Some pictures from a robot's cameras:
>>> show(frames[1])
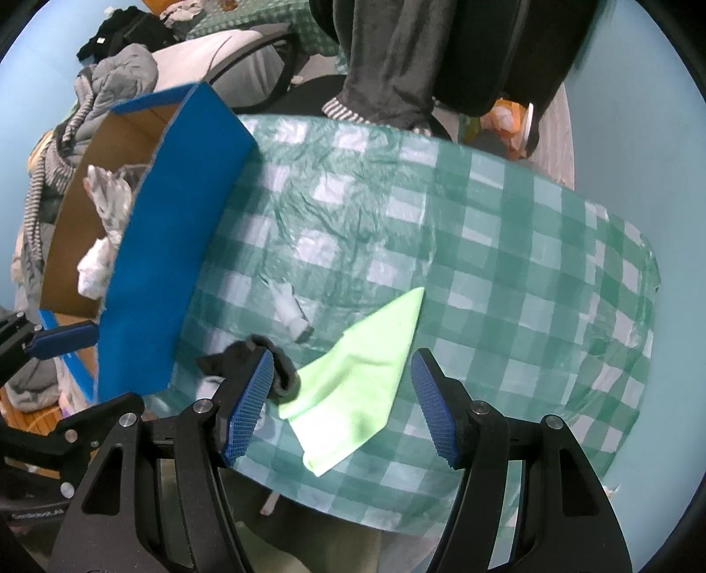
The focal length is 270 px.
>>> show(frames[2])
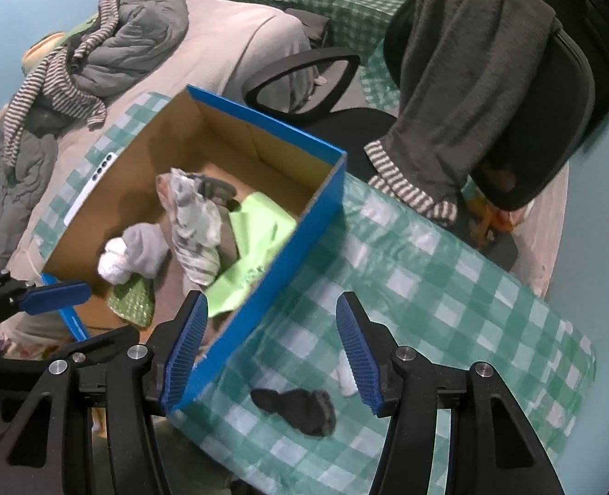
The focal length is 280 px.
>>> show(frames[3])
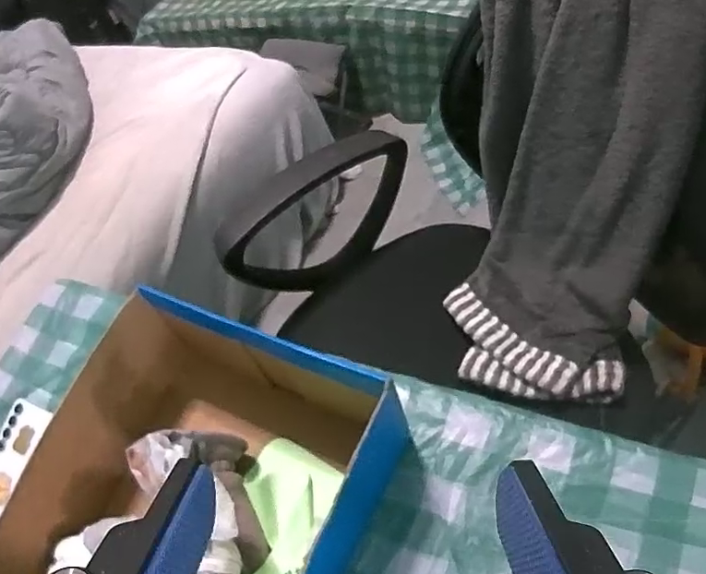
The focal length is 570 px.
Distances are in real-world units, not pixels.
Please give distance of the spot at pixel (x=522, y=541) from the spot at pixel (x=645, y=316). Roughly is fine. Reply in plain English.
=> The distance separating the spot at pixel (x=522, y=541) and the spot at pixel (x=645, y=316) is roughly 1061 mm.
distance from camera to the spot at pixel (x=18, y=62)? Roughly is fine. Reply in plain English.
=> The spot at pixel (x=18, y=62) sits 1160 mm from the camera.
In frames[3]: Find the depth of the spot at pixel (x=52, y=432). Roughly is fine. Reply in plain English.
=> The depth at the spot at pixel (x=52, y=432) is 379 mm.
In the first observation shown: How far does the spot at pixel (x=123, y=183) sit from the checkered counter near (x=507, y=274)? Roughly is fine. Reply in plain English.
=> Measured point to point, the checkered counter near (x=507, y=274) and the spot at pixel (x=123, y=183) are 385 mm apart.
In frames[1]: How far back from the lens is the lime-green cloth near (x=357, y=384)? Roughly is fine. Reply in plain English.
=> The lime-green cloth near (x=357, y=384) lies at roughly 215 mm from the camera.
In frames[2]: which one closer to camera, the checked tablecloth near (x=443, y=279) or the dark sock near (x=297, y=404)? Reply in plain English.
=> In the comparison between the checked tablecloth near (x=443, y=279) and the dark sock near (x=297, y=404), the closer to the camera is the dark sock.
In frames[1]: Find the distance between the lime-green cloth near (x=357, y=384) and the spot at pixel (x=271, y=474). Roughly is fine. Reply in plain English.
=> A string stretched from the lime-green cloth near (x=357, y=384) to the spot at pixel (x=271, y=474) would measure 140 mm.
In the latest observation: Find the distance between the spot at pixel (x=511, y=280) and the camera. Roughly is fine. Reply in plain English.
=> The spot at pixel (x=511, y=280) is at a depth of 724 mm.
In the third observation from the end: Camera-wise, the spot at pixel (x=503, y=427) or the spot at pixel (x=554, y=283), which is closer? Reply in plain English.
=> Comparing how far the spot at pixel (x=503, y=427) and the spot at pixel (x=554, y=283) are from the camera, the nearer is the spot at pixel (x=503, y=427).
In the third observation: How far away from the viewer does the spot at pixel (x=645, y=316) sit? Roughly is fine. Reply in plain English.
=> Seen from the camera, the spot at pixel (x=645, y=316) lies at a depth of 1018 mm.
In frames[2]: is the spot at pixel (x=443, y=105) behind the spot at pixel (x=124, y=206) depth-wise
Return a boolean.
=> true
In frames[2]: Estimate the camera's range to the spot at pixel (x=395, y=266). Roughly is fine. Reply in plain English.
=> The camera sees the spot at pixel (x=395, y=266) at a depth of 319 mm.
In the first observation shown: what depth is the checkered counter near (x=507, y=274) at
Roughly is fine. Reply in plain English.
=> The checkered counter near (x=507, y=274) lies at roughly 206 mm from the camera.
